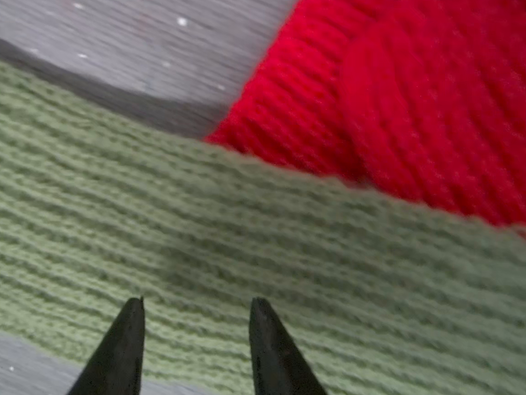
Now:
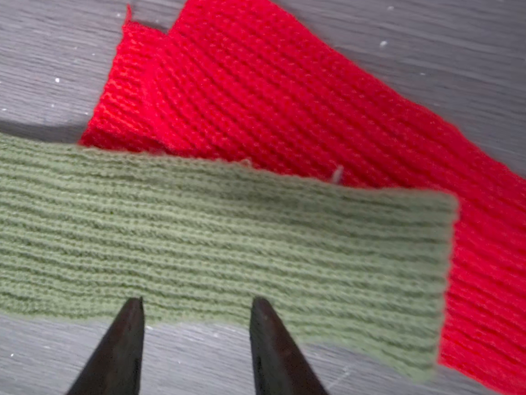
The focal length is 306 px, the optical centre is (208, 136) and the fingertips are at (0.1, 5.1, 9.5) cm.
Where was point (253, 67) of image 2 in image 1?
out of view
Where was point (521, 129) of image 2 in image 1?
out of view
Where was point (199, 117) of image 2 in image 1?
[446, 136]
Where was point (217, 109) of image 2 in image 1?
[478, 128]
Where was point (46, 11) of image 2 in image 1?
out of view
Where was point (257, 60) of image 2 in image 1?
out of view
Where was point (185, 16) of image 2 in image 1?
out of view
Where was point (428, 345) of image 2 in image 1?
out of view
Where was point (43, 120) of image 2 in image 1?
[146, 86]
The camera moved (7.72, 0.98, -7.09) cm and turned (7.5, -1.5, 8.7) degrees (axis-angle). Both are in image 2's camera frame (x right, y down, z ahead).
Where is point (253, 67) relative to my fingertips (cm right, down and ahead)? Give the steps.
Match in image 1: out of view, so can't triangulate
Depth by eye: about 15.9 cm
Right of the camera: about 2.3 cm
Down from the camera: about -3.4 cm
From the fingertips = (right, down, depth) - fingertips = (2.3, -3.4, 15.9) - (0.1, 5.1, 9.5) = (2.2, -8.5, 6.4) cm
If I closed now, would that point be between the fingertips? no
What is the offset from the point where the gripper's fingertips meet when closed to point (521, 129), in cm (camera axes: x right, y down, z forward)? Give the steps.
Match in image 1: out of view, so can't triangulate
Depth by eye: about 15.9 cm
Right of the camera = (x - centre x) * depth / focal length = (521 - 208) * 15.9 / 306 = 16.3 cm
Down from the camera = (y - centre y) * depth / focal length = (129 - 136) * 15.9 / 306 = -0.4 cm
From the fingertips = (right, down, depth) - fingertips = (16.3, -0.4, 15.9) - (0.1, 5.1, 9.5) = (16.2, -5.5, 6.4) cm
If I closed now, would that point be between the fingertips? no
